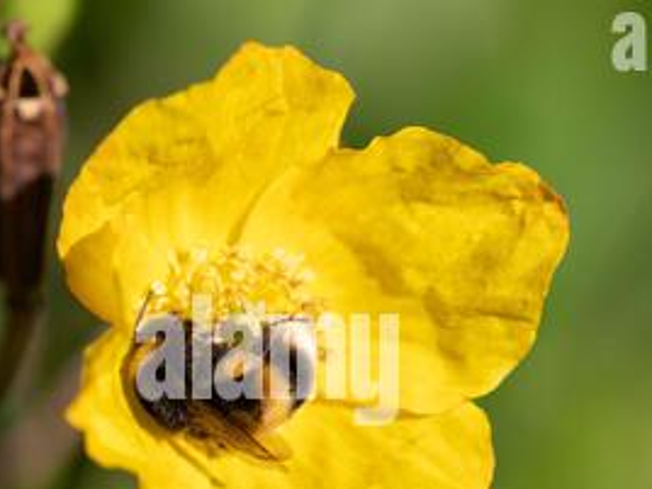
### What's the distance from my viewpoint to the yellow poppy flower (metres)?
Depth: 0.24 m.

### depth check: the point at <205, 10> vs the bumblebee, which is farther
Probably the point at <205, 10>.

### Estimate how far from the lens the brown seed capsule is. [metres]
0.22 m.

